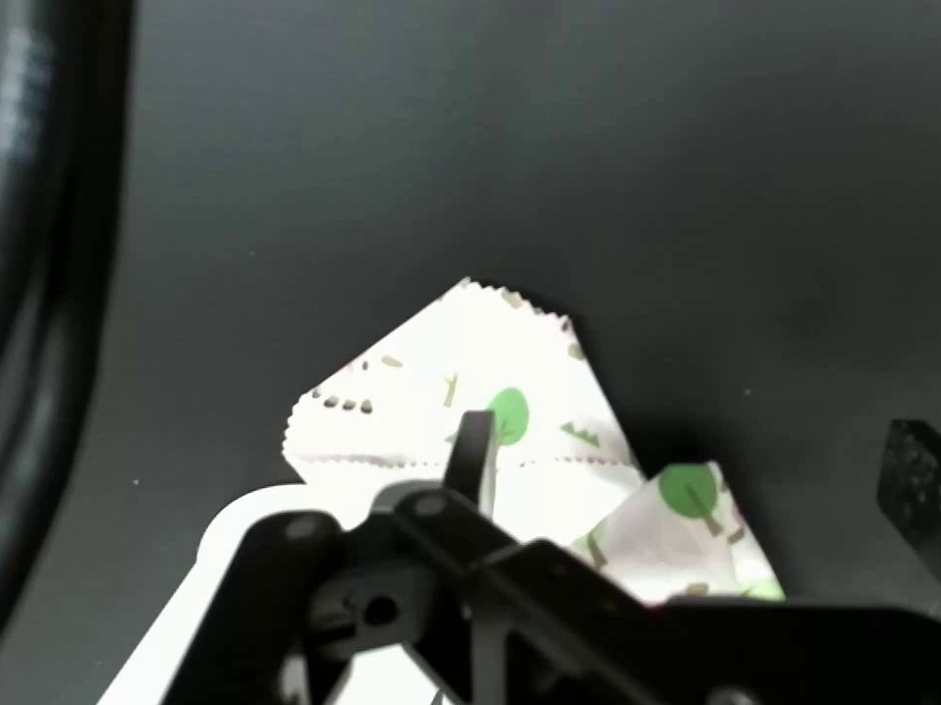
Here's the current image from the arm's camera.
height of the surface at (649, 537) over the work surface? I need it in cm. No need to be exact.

3 cm

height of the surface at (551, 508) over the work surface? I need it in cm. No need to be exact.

2 cm

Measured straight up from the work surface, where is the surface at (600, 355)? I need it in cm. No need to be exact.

0 cm

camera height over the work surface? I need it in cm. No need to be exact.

16 cm

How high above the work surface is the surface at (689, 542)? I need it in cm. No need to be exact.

3 cm

